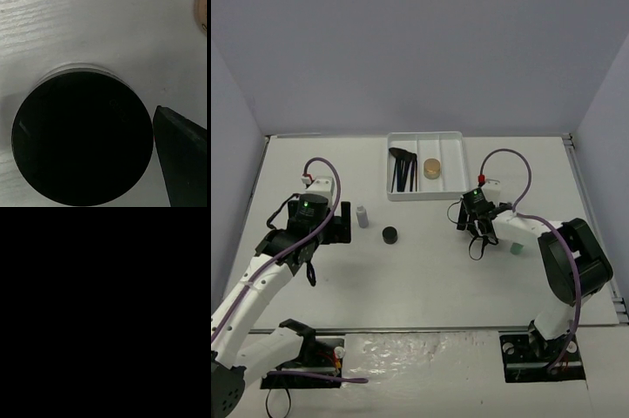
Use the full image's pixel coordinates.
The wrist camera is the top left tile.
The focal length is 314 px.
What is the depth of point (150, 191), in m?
0.169
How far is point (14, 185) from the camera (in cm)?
16.8
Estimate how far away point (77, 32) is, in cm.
15.6
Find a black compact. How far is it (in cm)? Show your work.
Position in the image: (82, 136)
Edge pixels: (30, 93), (135, 183)
Size in the image = sqrt((135 - 30)^2 + (183 - 93)^2) = 138 px
Actual size ≈ 6.1 cm
Distance from the camera = focal length * actual size / size in the image = 314 * 6.1 / 138 = 13.9 cm
